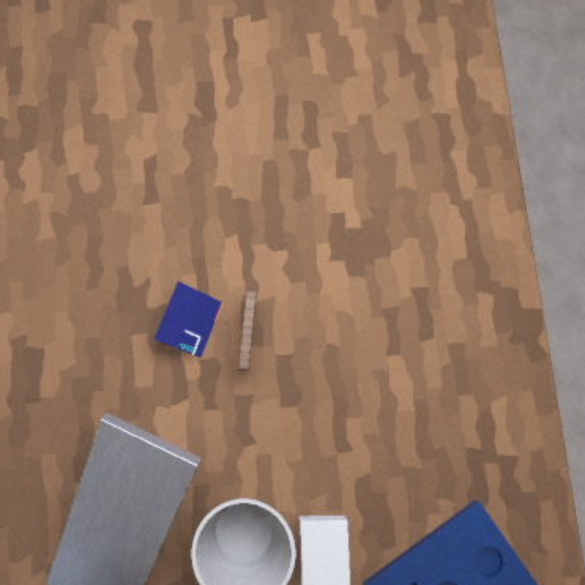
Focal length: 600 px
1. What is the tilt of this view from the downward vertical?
10 degrees
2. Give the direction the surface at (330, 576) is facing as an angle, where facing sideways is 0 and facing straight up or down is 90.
90 degrees
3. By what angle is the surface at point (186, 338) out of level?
39 degrees
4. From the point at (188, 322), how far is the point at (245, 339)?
5.8 centimeters
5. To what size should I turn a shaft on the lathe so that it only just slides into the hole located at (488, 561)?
2.6 centimeters
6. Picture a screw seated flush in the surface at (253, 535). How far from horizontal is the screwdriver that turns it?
90 degrees
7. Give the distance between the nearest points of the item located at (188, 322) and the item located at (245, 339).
2.1 centimeters
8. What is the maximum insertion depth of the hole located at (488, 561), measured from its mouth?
0.8 centimeters
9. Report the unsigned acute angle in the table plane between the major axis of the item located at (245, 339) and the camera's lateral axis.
85 degrees
